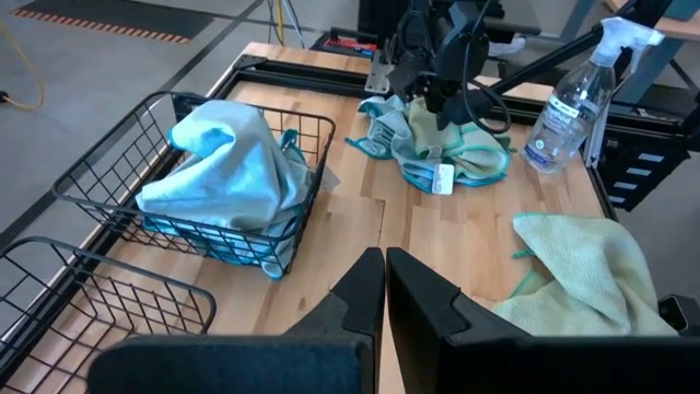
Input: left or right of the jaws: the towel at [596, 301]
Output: right
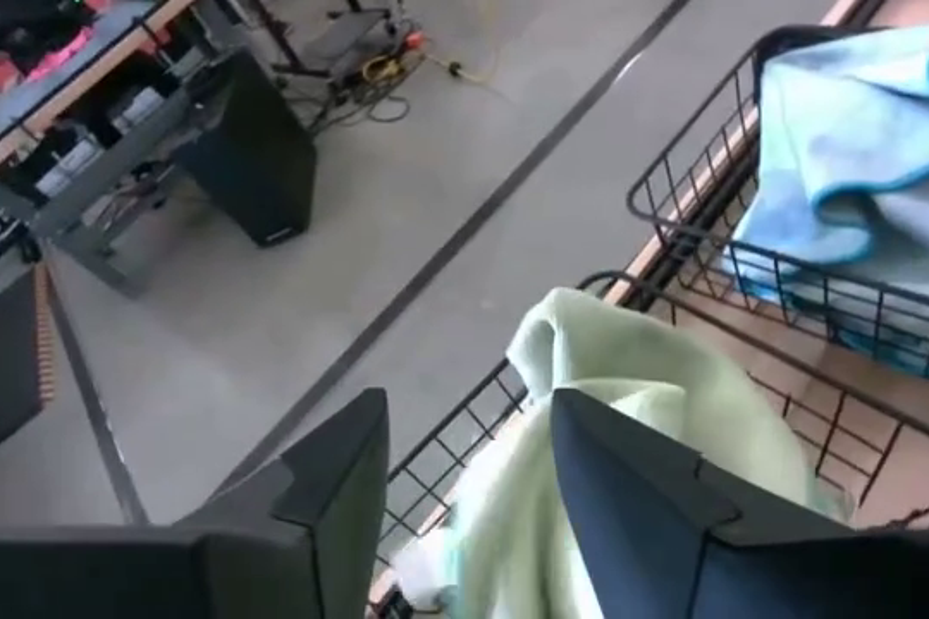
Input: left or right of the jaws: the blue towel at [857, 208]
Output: right
